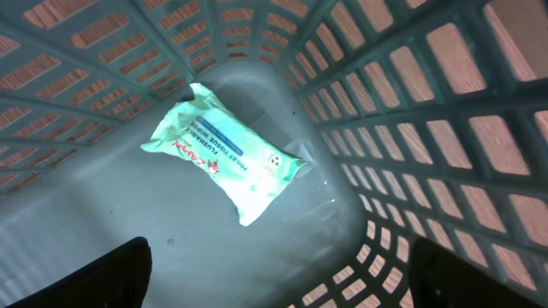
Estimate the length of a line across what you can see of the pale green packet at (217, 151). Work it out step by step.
Real span ≈ 12.1 cm
Edge pixels: (167, 112), (276, 196)
Apparent span = √((276 − 167)² + (196 − 112)²) = 138 px
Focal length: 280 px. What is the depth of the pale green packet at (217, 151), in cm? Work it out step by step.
Distance from the camera = focal length × real span / apparent span = 280 × 12.1 / 138 = 24.6 cm
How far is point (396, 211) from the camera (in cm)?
21.6
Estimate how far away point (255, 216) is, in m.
0.256
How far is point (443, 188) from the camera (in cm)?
14.2
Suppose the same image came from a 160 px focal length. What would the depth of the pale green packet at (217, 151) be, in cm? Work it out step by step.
Distance from the camera = focal length × real span / apparent span = 160 × 12.1 / 138 = 14.0 cm
